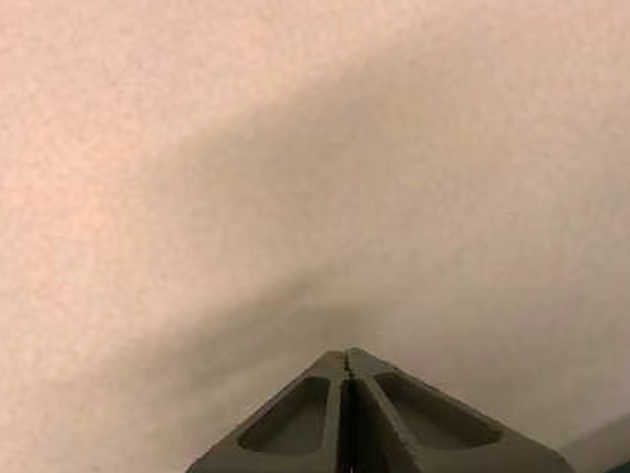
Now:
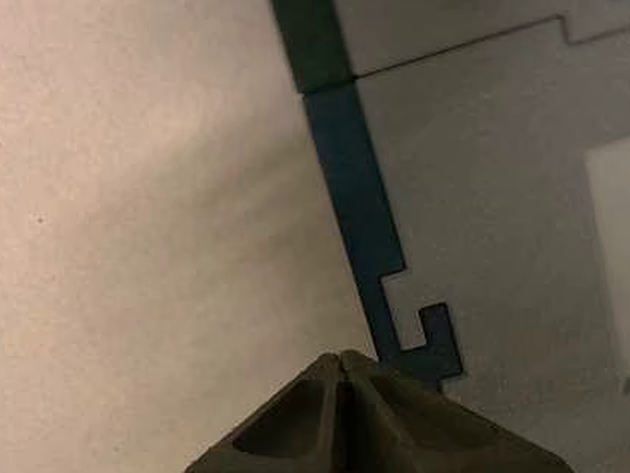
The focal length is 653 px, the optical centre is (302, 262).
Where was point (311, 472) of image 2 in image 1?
on the gripper
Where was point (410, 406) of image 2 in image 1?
on the gripper
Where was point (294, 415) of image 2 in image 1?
on the gripper
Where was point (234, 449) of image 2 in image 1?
on the gripper
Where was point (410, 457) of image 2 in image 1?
on the gripper
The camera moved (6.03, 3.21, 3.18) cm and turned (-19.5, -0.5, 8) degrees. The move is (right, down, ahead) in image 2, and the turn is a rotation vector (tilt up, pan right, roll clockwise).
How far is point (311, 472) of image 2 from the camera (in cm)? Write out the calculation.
Same point in image 1: it moves with the camera, so can't triangulate
Depth ≈ 8.3 cm
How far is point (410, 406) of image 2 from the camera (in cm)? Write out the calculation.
Same point in image 1: it moves with the camera, so can't triangulate
Depth ≈ 10.6 cm
